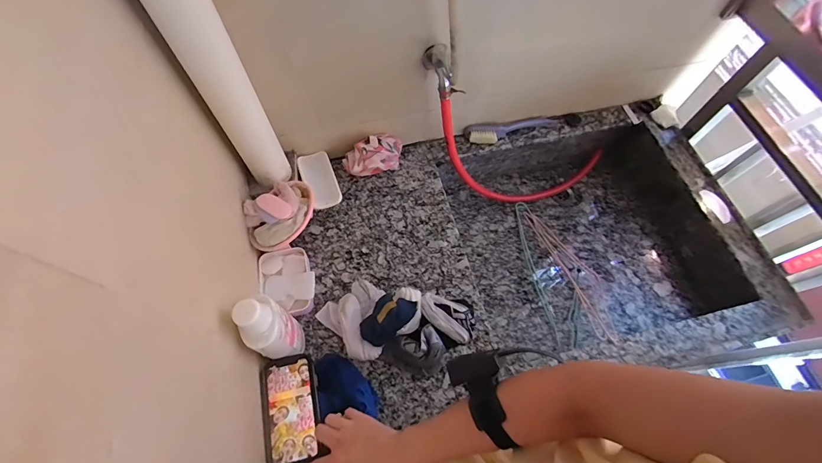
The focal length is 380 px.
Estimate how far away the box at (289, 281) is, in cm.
72.0
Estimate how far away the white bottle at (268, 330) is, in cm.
58.4
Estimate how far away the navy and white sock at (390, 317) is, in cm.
64.1
